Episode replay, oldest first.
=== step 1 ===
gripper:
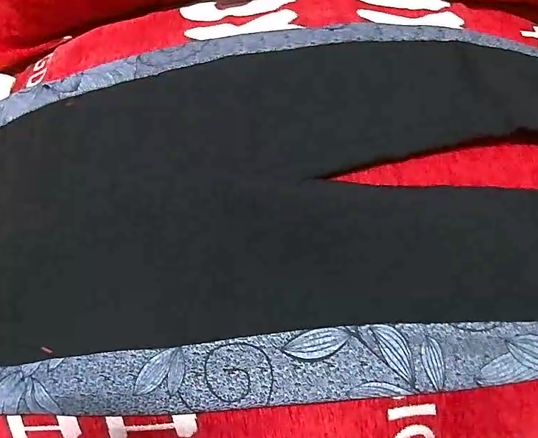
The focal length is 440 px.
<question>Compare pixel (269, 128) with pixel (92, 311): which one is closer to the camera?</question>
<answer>pixel (92, 311)</answer>
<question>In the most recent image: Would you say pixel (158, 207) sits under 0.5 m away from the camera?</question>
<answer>yep</answer>
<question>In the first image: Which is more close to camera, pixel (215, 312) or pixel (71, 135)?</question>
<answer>pixel (215, 312)</answer>
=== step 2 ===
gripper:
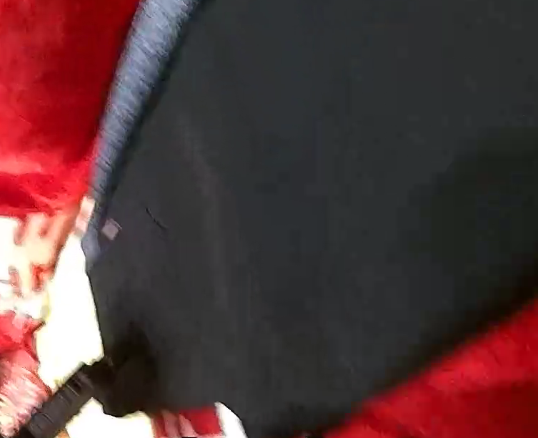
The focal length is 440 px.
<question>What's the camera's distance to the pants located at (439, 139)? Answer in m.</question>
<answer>~0.113 m</answer>
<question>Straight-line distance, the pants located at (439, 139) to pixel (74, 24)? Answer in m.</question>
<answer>~0.271 m</answer>
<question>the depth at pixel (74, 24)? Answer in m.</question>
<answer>~0.275 m</answer>
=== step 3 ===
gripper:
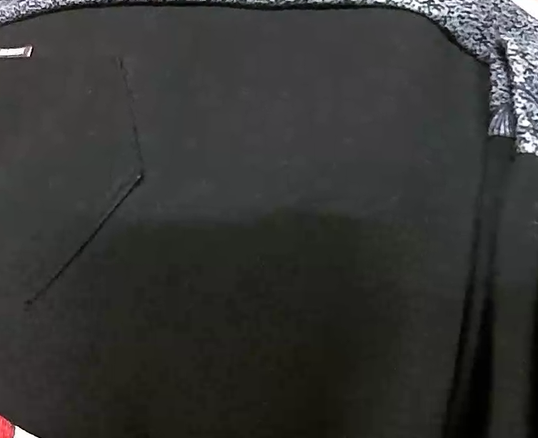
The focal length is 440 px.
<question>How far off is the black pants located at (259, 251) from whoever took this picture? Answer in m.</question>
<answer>~0.124 m</answer>
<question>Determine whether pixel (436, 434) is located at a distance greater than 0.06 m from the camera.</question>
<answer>yep</answer>
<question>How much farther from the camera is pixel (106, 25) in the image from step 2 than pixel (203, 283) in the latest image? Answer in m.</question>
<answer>0.171 m</answer>
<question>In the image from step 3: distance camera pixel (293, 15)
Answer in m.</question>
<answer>~0.145 m</answer>
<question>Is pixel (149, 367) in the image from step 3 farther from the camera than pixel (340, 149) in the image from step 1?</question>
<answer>nope</answer>
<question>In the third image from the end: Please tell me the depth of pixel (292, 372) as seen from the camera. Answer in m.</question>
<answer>~0.291 m</answer>
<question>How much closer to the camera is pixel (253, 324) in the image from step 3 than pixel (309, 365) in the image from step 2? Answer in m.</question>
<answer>0.045 m</answer>
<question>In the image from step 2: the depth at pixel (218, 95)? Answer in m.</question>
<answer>~0.196 m</answer>
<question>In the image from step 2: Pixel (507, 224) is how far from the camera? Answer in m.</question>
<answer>~0.100 m</answer>
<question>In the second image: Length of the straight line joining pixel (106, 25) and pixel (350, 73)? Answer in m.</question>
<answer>~0.236 m</answer>
